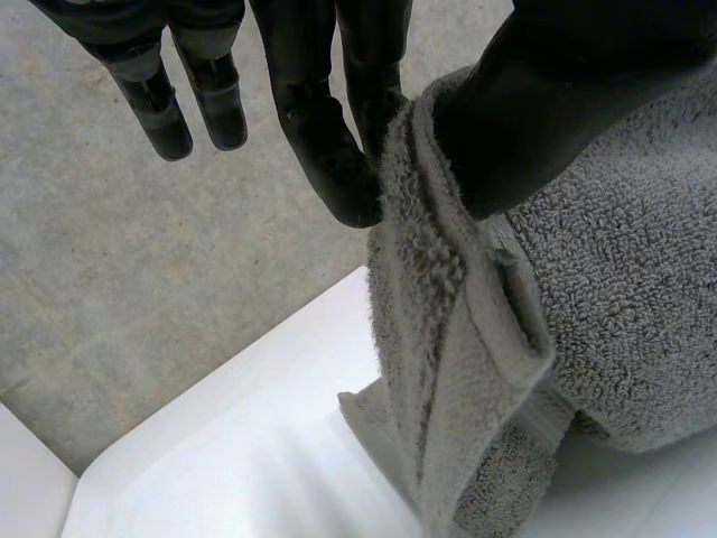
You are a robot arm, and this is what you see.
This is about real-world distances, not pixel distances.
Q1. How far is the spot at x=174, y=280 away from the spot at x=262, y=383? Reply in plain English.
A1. The actual distance between the spot at x=174, y=280 and the spot at x=262, y=383 is close to 8.1 in.

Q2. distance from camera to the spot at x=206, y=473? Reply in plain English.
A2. The depth at the spot at x=206, y=473 is 16.7 in.

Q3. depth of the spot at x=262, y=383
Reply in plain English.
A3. The camera sees the spot at x=262, y=383 at a depth of 21.1 in.

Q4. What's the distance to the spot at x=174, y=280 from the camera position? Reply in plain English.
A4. From where the picture was taken, the spot at x=174, y=280 is about 24.3 in away.

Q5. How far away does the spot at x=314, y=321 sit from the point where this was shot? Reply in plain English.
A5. In camera coordinates, the spot at x=314, y=321 has a depth of 24.7 in.

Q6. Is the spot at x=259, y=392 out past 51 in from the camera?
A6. No.

